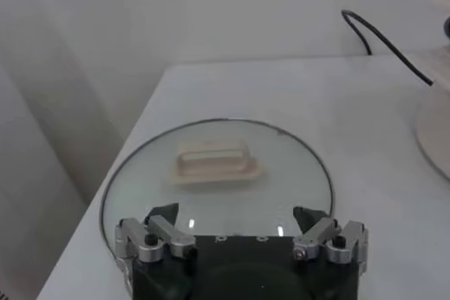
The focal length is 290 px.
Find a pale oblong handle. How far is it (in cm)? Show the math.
Position in the image: (211, 164)
Endpoints: (174, 164), (255, 158)
Size in pixels = √((255 - 174)² + (164 - 158)²) = 81 px
Actual size ≈ 9.6 cm
Depth = focal length · actual size / size in pixels = 290 · 9.6 / 81 = 34.4 cm
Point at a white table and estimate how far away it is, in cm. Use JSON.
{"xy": [359, 136], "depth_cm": 41.5}
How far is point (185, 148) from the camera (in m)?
0.323
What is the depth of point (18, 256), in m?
0.586
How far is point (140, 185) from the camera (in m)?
0.368
